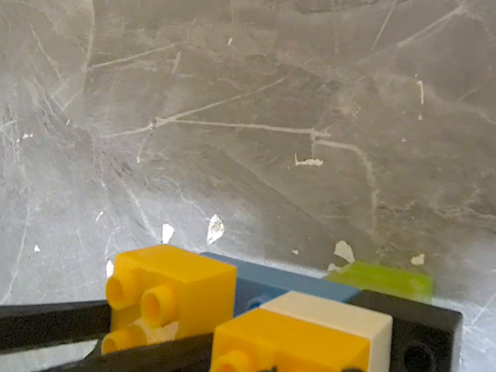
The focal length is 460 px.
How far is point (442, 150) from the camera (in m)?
0.16
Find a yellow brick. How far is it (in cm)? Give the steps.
Position in the image: (171, 289)
Opposite edges: (109, 303), (236, 279)
Apparent size = sqrt((236 - 109)^2 + (303 - 279)^2) = 129 px
Real size ≈ 3.5 cm
Depth = focal length * real size / apparent size = 460 * 3.5 / 129 = 12.5 cm
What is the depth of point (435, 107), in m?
0.16
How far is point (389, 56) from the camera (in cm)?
17.2
